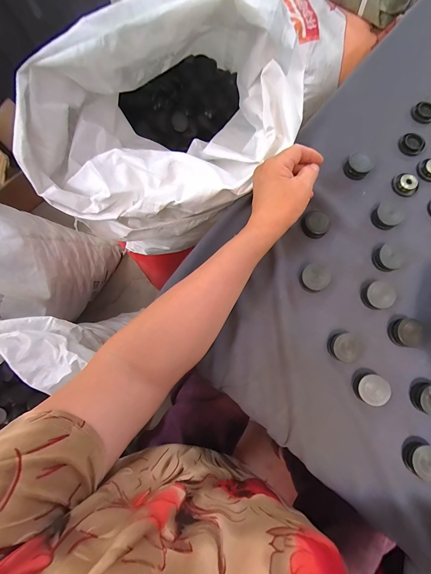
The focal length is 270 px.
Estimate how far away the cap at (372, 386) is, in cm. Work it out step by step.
Edges: (352, 388), (391, 388)
Actual span ≈ 4.3 cm
Apparent span = 391 - 352 = 39 px
Depth = focal length · actual span / apparent span = 270 · 4.3 / 39 = 29.8 cm
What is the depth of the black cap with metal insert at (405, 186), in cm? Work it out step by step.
Edges: (391, 185), (418, 185)
Actual span ≈ 3.6 cm
Apparent span = 418 - 391 = 27 px
Depth = focal length · actual span / apparent span = 270 · 3.6 / 27 = 36.0 cm
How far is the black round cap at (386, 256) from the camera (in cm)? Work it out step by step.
Edges: (371, 258), (404, 258)
Actual span ≈ 4.1 cm
Apparent span = 404 - 371 = 33 px
Depth = focal length · actual span / apparent span = 270 · 4.1 / 33 = 33.5 cm
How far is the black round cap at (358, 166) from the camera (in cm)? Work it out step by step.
Edges: (343, 166), (373, 166)
Actual span ≈ 4.0 cm
Apparent span = 373 - 343 = 30 px
Depth = focal length · actual span / apparent span = 270 · 4.0 / 30 = 36.0 cm
